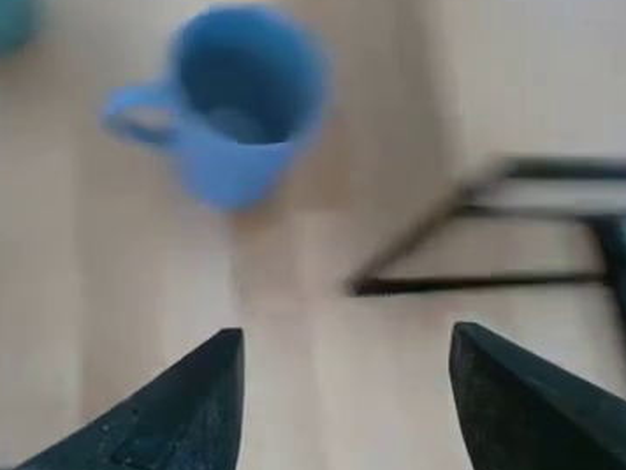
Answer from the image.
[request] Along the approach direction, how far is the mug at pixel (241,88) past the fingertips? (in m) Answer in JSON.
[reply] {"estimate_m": 0.282}
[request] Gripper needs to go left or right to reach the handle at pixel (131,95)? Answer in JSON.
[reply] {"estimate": "left"}
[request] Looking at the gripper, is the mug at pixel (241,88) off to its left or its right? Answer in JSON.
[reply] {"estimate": "left"}
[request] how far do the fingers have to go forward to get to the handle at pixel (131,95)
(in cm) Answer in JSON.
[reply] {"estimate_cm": 21.0}
